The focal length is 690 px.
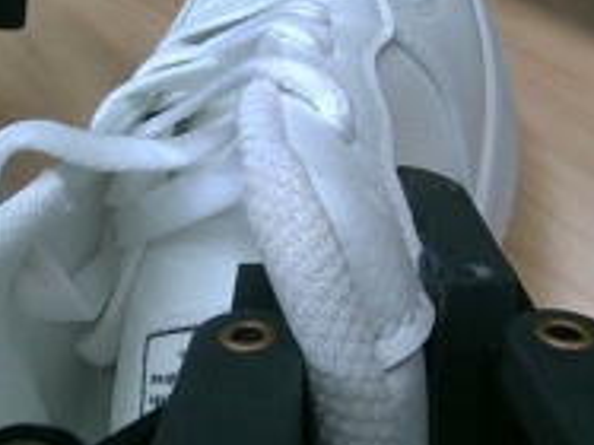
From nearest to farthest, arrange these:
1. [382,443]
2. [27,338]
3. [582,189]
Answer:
[382,443] < [27,338] < [582,189]

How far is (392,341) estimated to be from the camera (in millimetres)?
77

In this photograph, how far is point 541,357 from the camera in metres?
0.068

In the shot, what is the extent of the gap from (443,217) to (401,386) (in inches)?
0.97

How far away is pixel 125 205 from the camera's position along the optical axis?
0.116 m

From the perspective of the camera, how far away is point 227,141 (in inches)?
4.52

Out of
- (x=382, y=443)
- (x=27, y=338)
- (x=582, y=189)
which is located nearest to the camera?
(x=382, y=443)

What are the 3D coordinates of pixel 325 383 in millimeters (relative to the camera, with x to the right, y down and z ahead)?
(3, 17, 73)

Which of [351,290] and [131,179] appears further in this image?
[131,179]

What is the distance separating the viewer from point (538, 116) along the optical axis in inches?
8.85

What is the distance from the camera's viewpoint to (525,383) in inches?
2.62

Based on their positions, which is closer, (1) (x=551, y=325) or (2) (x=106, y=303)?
(1) (x=551, y=325)

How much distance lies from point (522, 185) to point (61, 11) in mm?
288

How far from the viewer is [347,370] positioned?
74 mm

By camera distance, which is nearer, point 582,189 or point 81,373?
point 81,373

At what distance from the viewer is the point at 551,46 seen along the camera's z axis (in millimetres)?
236

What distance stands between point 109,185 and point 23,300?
2.4 centimetres

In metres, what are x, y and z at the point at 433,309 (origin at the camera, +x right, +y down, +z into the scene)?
(0.016, 0.010, 0.080)

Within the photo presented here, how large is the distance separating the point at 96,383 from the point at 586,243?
0.142 m

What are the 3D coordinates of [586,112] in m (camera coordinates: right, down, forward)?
(0.093, -0.035, 0.218)

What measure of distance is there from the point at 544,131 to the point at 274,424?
186mm

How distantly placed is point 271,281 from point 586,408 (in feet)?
0.115

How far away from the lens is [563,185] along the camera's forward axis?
20.9 cm
